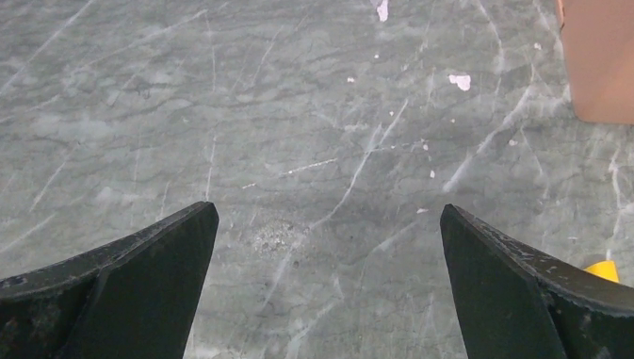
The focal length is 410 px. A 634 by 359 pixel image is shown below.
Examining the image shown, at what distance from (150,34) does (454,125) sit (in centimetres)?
20.4

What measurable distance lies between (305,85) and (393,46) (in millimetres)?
59

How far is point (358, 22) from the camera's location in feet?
0.83

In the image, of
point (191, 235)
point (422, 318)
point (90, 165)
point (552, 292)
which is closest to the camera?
point (552, 292)

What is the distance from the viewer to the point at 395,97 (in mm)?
227

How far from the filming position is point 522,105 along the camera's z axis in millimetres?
215

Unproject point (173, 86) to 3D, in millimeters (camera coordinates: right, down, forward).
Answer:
(-86, -57, 250)

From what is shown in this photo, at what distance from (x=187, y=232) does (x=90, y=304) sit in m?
0.05

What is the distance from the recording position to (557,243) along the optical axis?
0.597 feet

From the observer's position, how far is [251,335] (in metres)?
0.18

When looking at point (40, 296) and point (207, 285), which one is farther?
point (207, 285)

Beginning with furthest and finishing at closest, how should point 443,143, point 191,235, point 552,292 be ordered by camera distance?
point 443,143
point 191,235
point 552,292

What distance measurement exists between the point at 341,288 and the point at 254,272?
42 millimetres

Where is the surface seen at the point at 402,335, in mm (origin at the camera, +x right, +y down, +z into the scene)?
(37, 67, 175)

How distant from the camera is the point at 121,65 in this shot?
0.863 feet

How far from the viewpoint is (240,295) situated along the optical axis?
0.630 feet

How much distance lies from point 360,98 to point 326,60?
3.5 cm

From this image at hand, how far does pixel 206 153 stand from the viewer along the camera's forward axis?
0.23 meters

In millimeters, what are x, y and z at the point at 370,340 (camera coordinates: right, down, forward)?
(23, 69, 176)

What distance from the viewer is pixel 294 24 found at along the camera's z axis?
0.26 m

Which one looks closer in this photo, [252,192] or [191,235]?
[191,235]

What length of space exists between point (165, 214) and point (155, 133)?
0.05 m

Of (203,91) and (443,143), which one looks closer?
(443,143)
